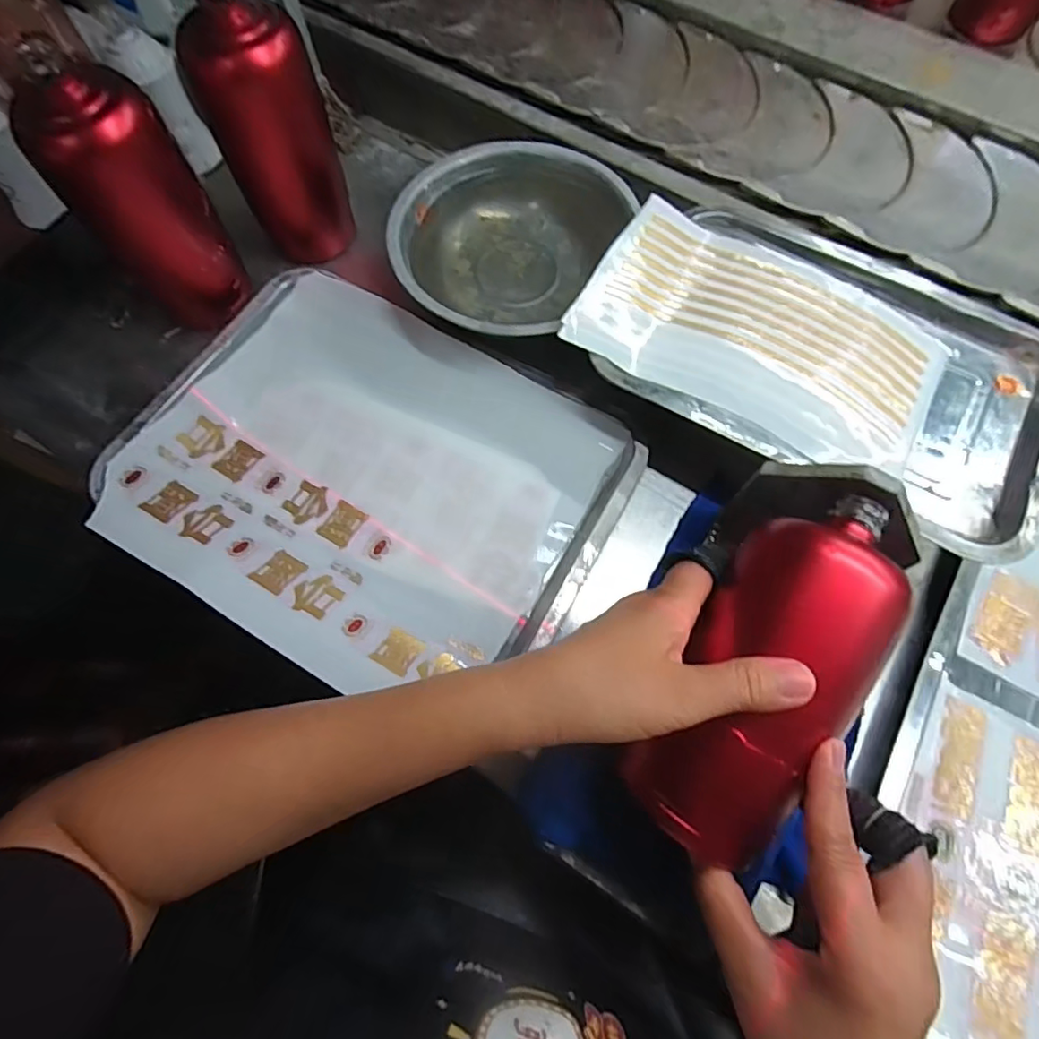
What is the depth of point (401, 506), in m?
0.384
